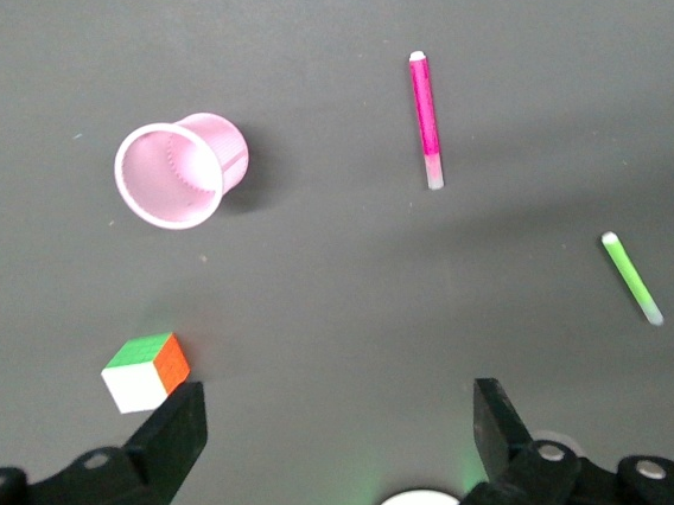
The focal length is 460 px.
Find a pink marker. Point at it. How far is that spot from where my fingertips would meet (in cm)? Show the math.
Where the fingertips would meet: pixel (341, 409), depth ≈ 16.4 cm
Pink marker: pixel (424, 120), depth ≈ 44.5 cm
Ahead = object depth − fingertip depth = 44.5 − 16.4 = 28.1 cm
Right of the fingertips ≈ 6.2 cm
Down from the fingertips ≈ -17.5 cm
Straight-line distance = √(ahead² + right² + down²) = √(28.1² + 6.2² + (-17.5)²) = 33.7 cm
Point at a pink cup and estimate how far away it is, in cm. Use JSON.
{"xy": [176, 171], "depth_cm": 46.5}
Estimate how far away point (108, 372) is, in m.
0.509
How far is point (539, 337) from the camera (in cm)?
54.7
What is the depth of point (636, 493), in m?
0.091
